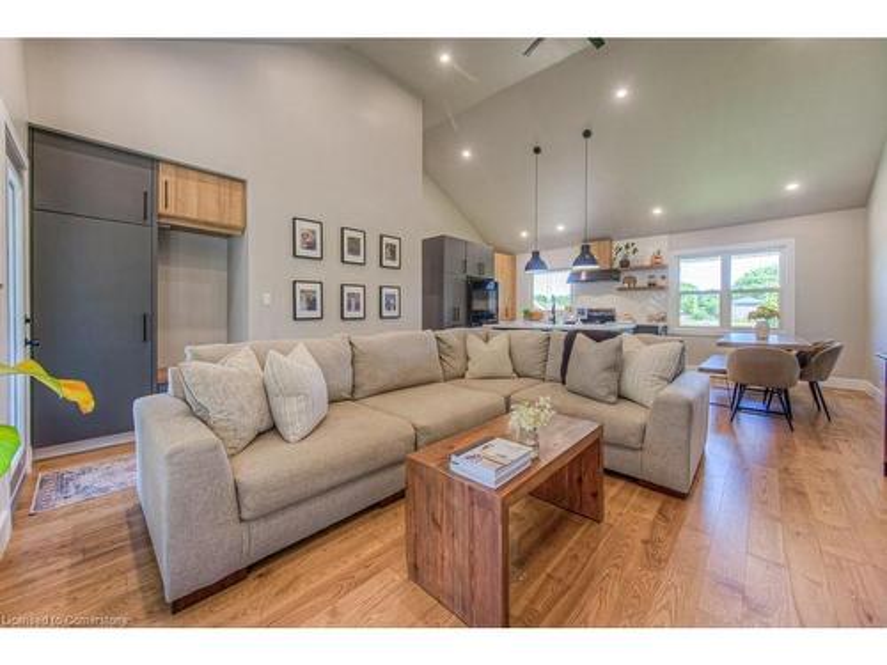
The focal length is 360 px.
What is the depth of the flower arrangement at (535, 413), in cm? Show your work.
Opposite edges: (509, 413), (554, 413)
Physical size ≈ 19.8 cm
Size in pixels = 554 − 509 = 45 px
Distance from the camera = focal length × physical size / size in pixels = 360 × 19.8 / 45 = 158.4 cm
